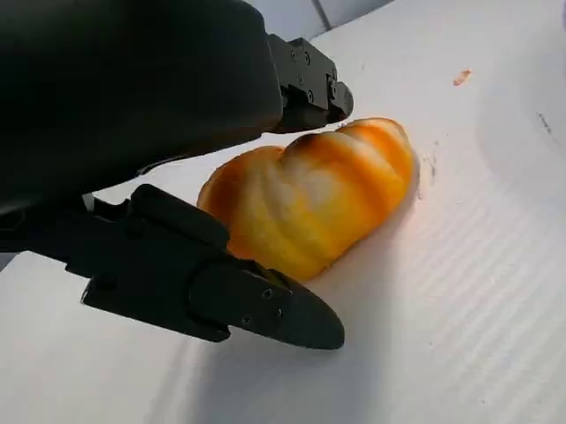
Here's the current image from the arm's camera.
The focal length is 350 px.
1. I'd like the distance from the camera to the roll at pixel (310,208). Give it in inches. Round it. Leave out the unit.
5
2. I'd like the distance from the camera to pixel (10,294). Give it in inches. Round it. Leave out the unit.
16
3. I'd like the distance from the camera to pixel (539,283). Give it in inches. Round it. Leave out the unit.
4
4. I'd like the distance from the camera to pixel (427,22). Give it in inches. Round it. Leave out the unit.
11
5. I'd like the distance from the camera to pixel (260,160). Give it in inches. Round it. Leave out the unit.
5
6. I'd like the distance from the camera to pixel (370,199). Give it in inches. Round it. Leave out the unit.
6
